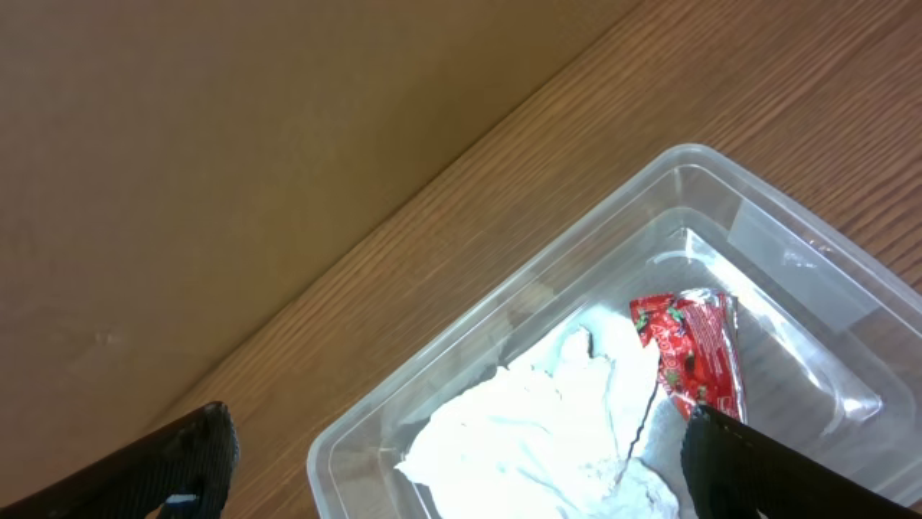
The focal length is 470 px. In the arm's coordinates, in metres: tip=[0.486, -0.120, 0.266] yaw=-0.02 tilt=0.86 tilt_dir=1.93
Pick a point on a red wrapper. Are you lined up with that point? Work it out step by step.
Red wrapper: at (686, 319)
Going straight down, the gripper lands at: (603, 432)
Error right in the image: about 0.060 m
Error up in the image: about 0.070 m
Image right, in the arm's axes = (cos(yaw), sin(yaw)) = (cos(-0.02), sin(-0.02)) = (1.000, -0.020)
Image up, in the arm's axes = (-sin(yaw), cos(yaw)) = (0.020, 1.000)
Move = error right * image right + error up * image up = 0.060 * (1.000, -0.020) + 0.070 * (0.020, 1.000) = (0.061, 0.069) m
New position = tip + move = (0.486, -0.120) + (0.061, 0.069) = (0.547, -0.051) m
Length of the move = sqrt(0.061^2 + 0.069^2) = 0.092 m
Lined up (within 0.02 m)? 0.092 >= 0.02, so no
